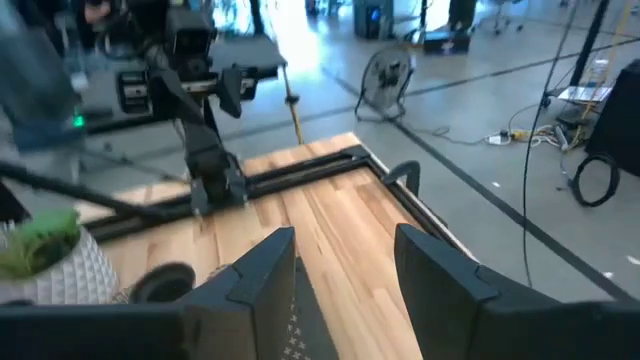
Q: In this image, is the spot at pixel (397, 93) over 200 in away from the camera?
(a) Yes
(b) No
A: (b)
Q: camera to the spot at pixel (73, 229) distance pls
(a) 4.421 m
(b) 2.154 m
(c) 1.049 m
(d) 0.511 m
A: (d)
